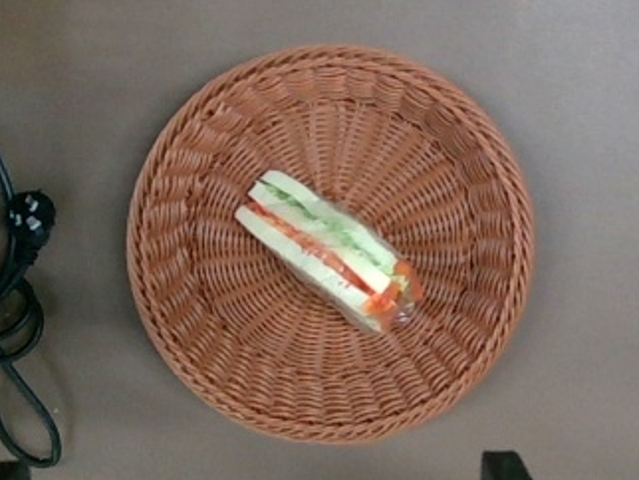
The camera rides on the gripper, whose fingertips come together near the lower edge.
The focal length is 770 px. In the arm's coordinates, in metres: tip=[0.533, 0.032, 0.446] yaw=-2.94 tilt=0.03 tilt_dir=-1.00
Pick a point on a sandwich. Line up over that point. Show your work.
Sandwich: pixel (328, 250)
Where the gripper would land: (341, 214)
Offset right in the picture ≈ -0.009 m
Offset up in the picture ≈ -0.026 m
Picture right, in the arm's axes = (cos(yaw), sin(yaw)) = (cos(-2.94), sin(-2.94)) = (-0.980, -0.200)
Picture up, in the arm's axes = (-sin(yaw), cos(yaw)) = (0.200, -0.980)
Move = offset right * picture right + offset up * picture up = -0.009 * (-0.980, -0.200) + (-0.026) * (0.200, -0.980) = (0.004, 0.027) m
Target = tip + move = (0.533, 0.032) + (0.004, 0.027) = (0.537, 0.059) m
Length of the move = sqrt(0.004^2 + 0.027^2) = 0.027 m
Lined up already (within 0.02 m)? 0.027 >= 0.02, so no
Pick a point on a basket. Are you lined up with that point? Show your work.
Basket: pixel (314, 391)
Where the gripper would land: (341, 214)
Offset right in the picture ≈ -0.025 m
Offset up in the picture ≈ -0.147 m
Picture right, in the arm's axes = (cos(yaw), sin(yaw)) = (cos(-2.94), sin(-2.94)) = (-0.980, -0.200)
Picture up, in the arm's axes = (-sin(yaw), cos(yaw)) = (0.200, -0.980)
Move = offset right * picture right + offset up * picture up = -0.025 * (-0.980, -0.200) + (-0.147) * (0.200, -0.980) = (-0.005, 0.149) m
Target = tip + move = (0.533, 0.032) + (-0.005, 0.149) = (0.528, 0.181) m
Length of the move = sqrt((-0.005)^2 + 0.149^2) = 0.149 m
Lined up (within 0.02 m)? 0.149 >= 0.02, so no
